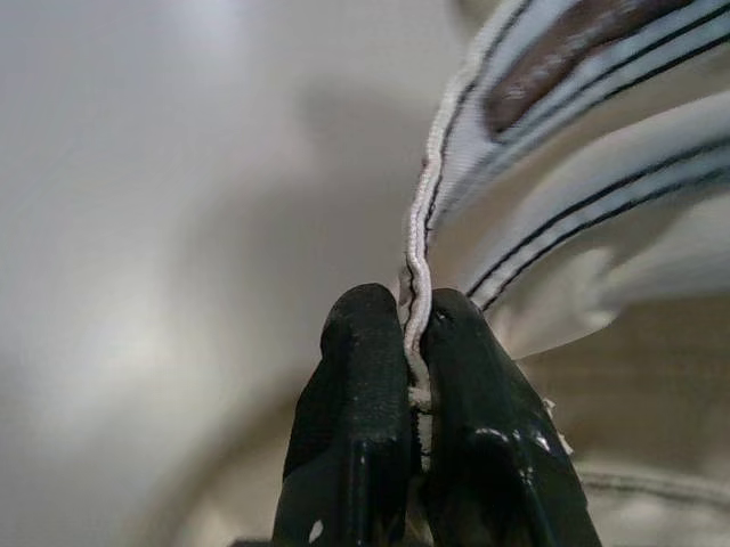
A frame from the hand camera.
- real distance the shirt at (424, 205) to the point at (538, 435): 43 millimetres
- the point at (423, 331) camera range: 77 millimetres
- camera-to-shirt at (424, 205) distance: 84 millimetres
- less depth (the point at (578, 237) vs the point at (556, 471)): the point at (556, 471)
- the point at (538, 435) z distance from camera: 61 millimetres
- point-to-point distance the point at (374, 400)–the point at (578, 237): 69 millimetres
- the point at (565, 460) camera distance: 61 millimetres
